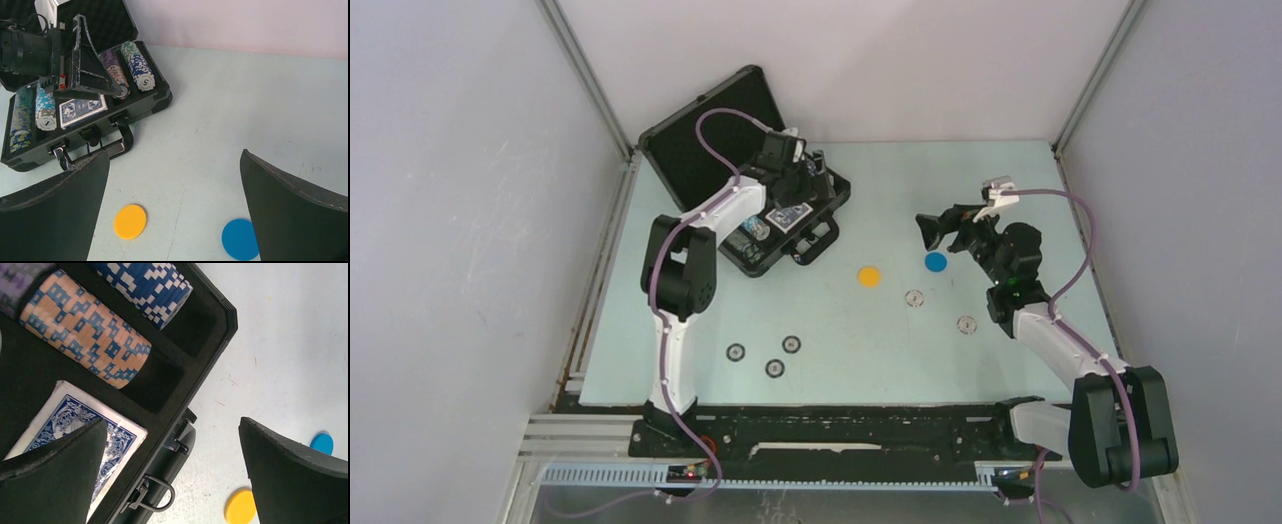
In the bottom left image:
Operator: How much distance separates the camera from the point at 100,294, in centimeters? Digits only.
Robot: 14.5
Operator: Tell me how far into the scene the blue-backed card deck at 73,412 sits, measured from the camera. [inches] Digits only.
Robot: 5.6
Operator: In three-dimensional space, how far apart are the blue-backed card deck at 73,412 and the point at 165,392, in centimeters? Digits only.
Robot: 6.7
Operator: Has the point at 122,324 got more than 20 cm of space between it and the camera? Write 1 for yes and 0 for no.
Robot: 0
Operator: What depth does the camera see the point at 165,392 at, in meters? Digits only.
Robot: 0.178
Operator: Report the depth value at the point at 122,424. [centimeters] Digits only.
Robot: 15.7
